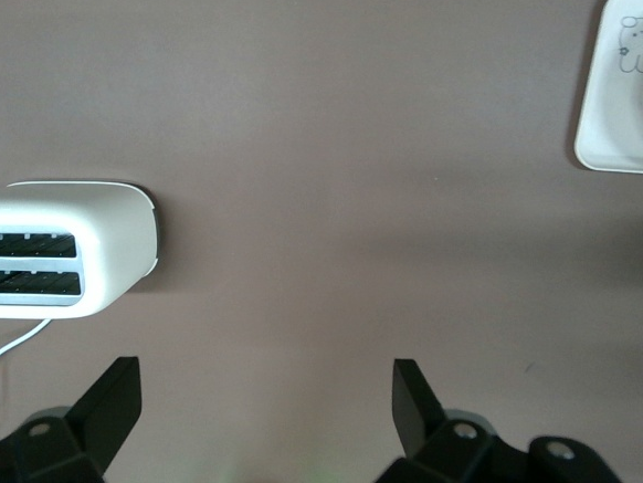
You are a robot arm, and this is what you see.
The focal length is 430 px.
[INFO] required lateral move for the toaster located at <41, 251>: left
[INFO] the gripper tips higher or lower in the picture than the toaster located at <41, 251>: lower
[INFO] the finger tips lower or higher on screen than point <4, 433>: higher
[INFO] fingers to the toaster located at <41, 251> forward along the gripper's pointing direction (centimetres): 30.0
